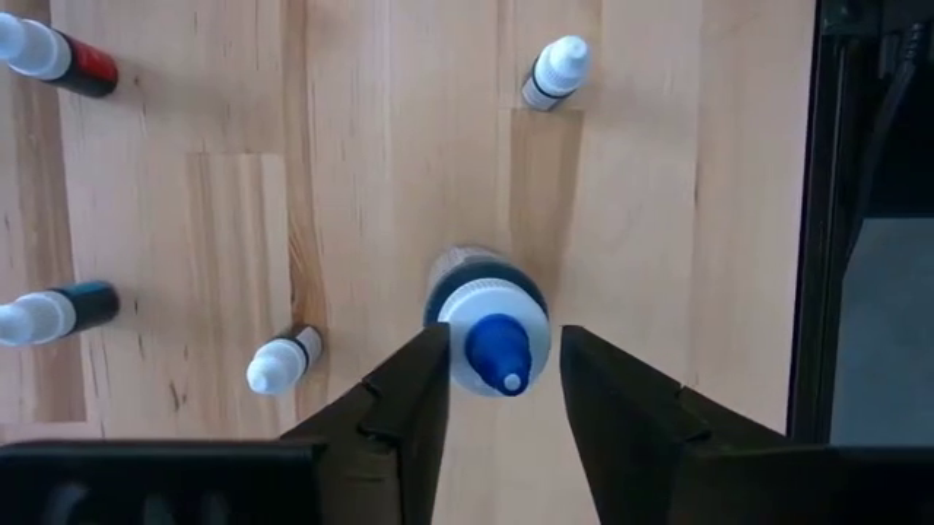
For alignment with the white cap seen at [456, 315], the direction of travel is left.
